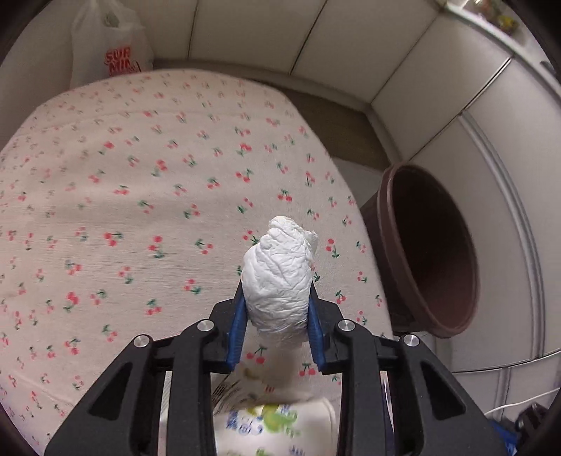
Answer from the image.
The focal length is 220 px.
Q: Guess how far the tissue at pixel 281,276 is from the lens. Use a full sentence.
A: Looking through the camera, the tissue at pixel 281,276 is about 9.5 cm away.
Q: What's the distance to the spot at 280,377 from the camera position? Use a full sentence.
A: The camera sees the spot at 280,377 at a depth of 13.3 cm.
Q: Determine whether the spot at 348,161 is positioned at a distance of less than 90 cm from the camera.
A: Yes
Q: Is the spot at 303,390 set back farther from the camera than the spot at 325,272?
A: No
